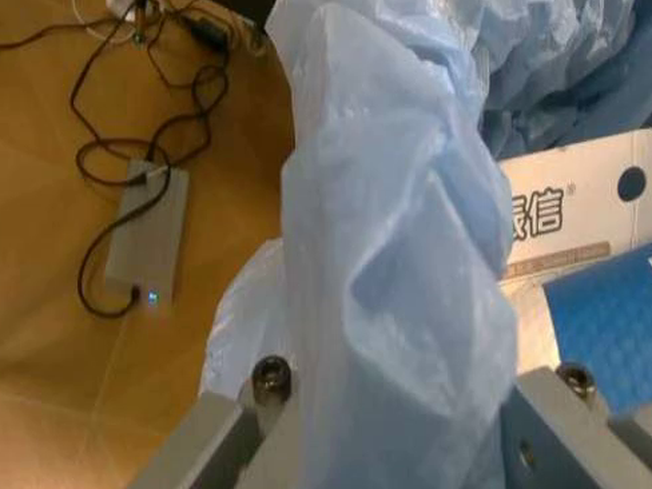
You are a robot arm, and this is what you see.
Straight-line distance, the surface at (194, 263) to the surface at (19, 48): 606mm.
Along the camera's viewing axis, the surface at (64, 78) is 1143mm out.
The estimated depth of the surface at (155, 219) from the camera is 1033mm.
